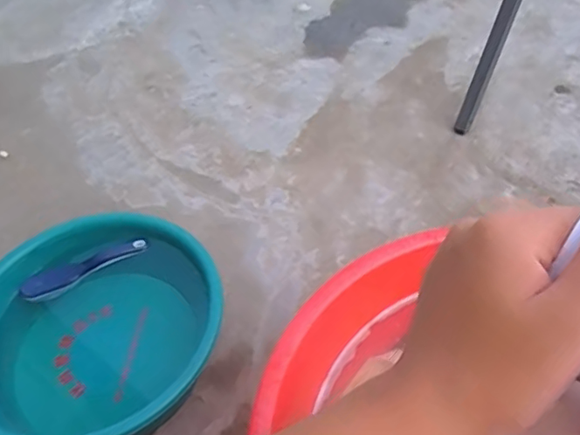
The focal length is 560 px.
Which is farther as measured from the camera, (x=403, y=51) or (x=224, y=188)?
(x=403, y=51)

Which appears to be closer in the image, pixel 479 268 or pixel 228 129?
pixel 479 268

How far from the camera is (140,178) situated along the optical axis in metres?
1.098

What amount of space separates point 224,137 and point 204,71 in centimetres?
24.2

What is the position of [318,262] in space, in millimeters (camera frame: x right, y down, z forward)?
(47, 75, 935)

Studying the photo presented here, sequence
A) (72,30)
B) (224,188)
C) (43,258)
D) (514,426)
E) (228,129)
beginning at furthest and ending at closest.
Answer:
(72,30)
(228,129)
(224,188)
(43,258)
(514,426)

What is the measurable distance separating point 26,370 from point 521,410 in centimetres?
74.1

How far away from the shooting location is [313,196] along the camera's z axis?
103.4 cm

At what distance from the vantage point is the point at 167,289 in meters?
0.817

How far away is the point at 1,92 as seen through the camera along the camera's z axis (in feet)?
4.239

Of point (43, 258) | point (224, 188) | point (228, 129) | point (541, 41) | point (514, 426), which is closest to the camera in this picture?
point (514, 426)

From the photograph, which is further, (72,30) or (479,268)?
(72,30)

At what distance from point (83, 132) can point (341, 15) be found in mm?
694

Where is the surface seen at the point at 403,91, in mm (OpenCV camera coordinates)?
(246, -272, 1213)

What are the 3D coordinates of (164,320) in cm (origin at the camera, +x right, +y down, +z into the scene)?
(-18.0, 14.7, 80.3)

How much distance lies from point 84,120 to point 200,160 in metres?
0.299

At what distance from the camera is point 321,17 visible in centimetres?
141.5

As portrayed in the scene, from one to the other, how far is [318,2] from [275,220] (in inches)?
29.45

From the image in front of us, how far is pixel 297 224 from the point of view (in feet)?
3.227

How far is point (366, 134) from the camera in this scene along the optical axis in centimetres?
113.0

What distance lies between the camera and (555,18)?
1.340 metres

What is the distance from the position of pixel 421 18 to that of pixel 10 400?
119.8 centimetres

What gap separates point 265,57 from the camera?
1328 millimetres
